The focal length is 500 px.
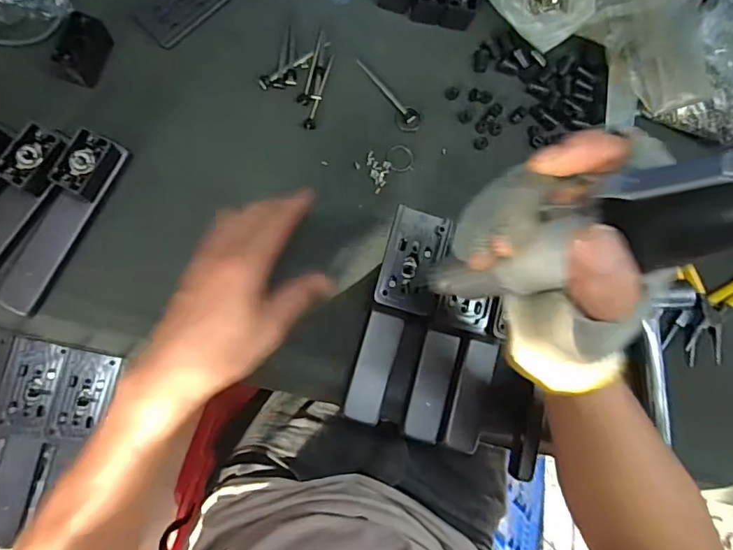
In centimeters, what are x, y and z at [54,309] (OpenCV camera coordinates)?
(-27.1, 3.0, 41.2)

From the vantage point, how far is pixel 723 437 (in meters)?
0.577

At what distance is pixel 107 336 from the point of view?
1.407 feet

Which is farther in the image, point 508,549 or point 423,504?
point 508,549

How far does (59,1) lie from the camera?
43.9 cm

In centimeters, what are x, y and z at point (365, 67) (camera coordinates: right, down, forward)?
(-0.2, -20.1, 48.1)

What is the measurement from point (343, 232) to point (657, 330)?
30.3 centimetres

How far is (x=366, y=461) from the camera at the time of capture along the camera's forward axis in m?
0.518

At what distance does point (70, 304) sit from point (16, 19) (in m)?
0.265

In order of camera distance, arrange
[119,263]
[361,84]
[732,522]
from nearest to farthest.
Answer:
[119,263]
[361,84]
[732,522]

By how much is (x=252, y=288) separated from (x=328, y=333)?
0.486ft

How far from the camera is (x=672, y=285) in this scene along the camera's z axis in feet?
1.619

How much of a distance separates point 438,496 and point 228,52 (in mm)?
500

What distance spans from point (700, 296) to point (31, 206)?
0.608 metres

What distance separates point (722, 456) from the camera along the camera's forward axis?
573 mm

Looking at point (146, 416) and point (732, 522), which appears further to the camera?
point (732, 522)

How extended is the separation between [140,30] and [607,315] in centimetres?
46.7

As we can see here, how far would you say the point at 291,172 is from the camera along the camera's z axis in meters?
0.459

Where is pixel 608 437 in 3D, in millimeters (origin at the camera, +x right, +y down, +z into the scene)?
(153, 103, 331)

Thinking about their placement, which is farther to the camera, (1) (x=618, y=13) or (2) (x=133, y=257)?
(1) (x=618, y=13)

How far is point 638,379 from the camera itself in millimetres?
487

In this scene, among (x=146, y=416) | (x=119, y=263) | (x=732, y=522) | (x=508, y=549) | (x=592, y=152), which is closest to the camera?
(x=592, y=152)

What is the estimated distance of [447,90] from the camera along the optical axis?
0.492 m
